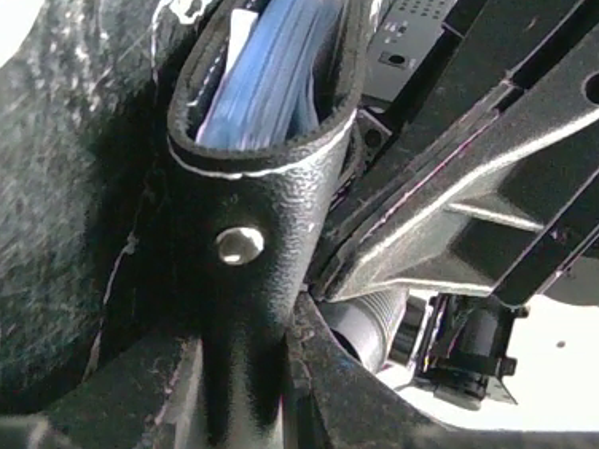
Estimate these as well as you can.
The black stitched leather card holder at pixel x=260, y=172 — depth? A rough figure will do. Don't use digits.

three inches

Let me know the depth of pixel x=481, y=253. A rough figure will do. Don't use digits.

eight inches

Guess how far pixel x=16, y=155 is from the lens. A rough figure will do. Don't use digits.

three inches

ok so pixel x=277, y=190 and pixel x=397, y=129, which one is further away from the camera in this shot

pixel x=397, y=129

